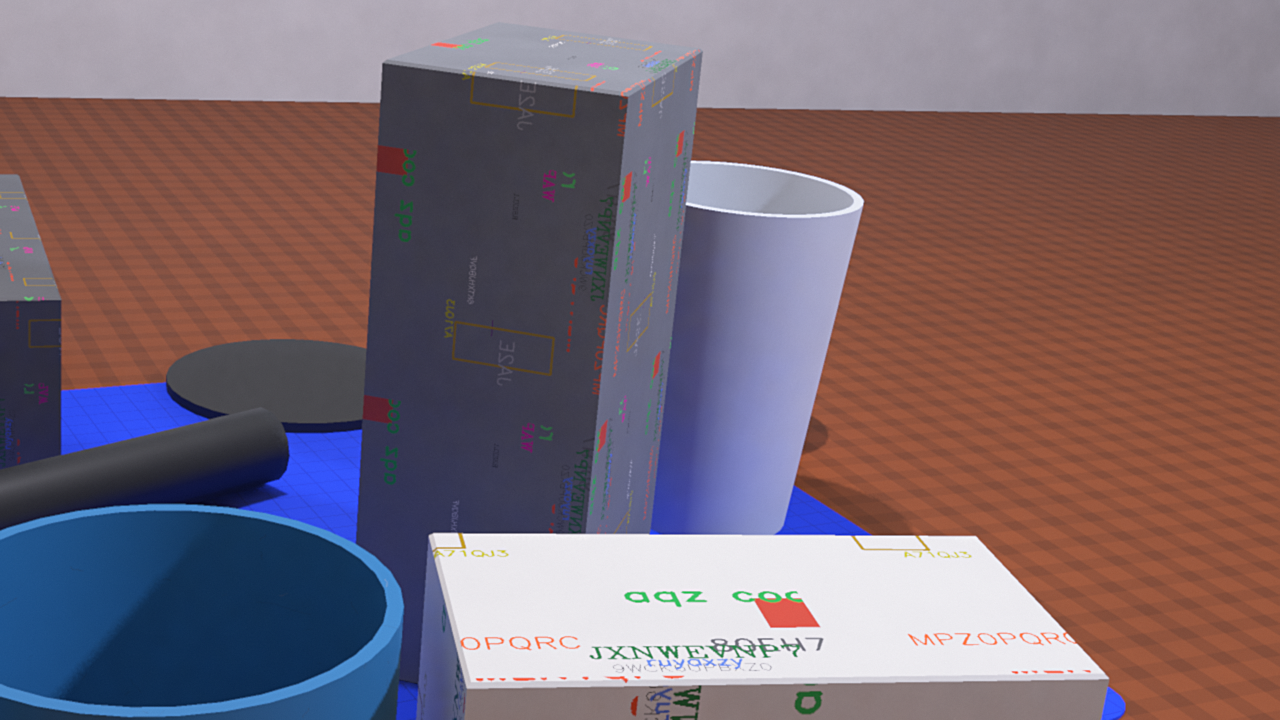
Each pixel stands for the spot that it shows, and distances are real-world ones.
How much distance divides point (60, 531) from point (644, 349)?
18.0 cm

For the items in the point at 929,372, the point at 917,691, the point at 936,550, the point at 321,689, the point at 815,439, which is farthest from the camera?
the point at 929,372

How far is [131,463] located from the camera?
1.756ft

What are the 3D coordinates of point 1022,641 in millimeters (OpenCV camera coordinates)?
(73, 54, 343)

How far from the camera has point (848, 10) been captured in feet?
4.666

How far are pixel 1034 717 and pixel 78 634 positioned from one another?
7.43 inches

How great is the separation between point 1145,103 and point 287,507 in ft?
3.919

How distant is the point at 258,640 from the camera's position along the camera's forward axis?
0.368 meters

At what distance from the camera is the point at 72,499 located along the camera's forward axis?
20.40 inches

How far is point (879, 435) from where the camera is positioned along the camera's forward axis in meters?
0.698

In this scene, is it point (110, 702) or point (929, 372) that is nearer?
point (110, 702)

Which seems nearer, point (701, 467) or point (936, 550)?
point (936, 550)

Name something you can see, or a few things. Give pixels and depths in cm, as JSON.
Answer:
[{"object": "cup", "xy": [748, 343], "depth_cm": 55.0}]

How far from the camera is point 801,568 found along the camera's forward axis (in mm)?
366

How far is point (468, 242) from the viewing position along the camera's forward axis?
432mm

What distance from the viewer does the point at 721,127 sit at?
1.316 m

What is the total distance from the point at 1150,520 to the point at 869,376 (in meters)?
0.163

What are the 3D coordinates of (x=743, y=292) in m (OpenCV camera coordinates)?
(0.031, -0.021, 0.543)
